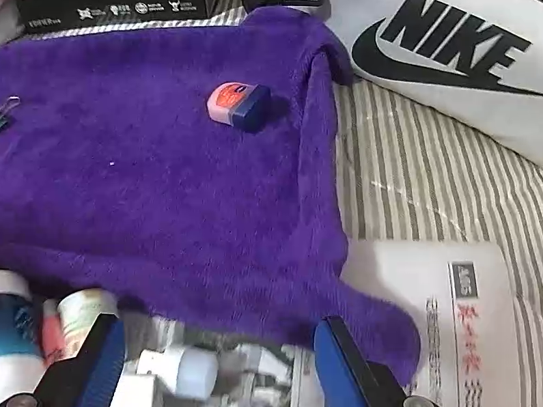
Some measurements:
Pulling the blue-and-white bottle at (x=3, y=334) toward the side edge of the photo it's closest to: left or right?
Left
If this photo were mirrored left to right, would the blue-and-white bottle at (x=3, y=334) end up on the left half?
No
